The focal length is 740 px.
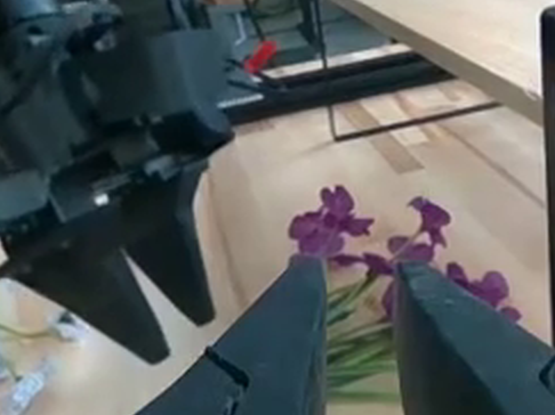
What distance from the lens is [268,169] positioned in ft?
2.096

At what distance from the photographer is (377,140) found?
0.659m

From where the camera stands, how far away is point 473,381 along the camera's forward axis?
72 millimetres

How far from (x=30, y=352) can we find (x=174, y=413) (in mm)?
414

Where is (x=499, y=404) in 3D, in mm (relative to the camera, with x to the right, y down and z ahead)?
(20, 17, 66)

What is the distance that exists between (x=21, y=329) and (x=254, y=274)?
0.490ft

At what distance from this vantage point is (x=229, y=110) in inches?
29.60

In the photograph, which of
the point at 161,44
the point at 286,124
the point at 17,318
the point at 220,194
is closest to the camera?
the point at 161,44

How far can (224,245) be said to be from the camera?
0.532 meters

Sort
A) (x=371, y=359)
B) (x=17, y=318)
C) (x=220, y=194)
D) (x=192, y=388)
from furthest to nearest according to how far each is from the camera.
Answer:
(x=220, y=194) > (x=17, y=318) > (x=371, y=359) > (x=192, y=388)

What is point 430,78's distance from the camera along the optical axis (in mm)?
788

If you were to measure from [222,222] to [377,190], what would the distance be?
12.0 cm

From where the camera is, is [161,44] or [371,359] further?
[371,359]

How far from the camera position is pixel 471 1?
1.424 feet

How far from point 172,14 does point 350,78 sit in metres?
0.496

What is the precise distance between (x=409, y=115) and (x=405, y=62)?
119mm

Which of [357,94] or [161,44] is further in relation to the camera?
[357,94]

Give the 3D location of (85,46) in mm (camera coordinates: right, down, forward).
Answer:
(-78, -66, 305)

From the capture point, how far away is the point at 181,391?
0.225 feet

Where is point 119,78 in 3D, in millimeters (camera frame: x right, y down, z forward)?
(-62, -51, 296)

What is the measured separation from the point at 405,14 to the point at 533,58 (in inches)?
5.41

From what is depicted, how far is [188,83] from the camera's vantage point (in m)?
0.302
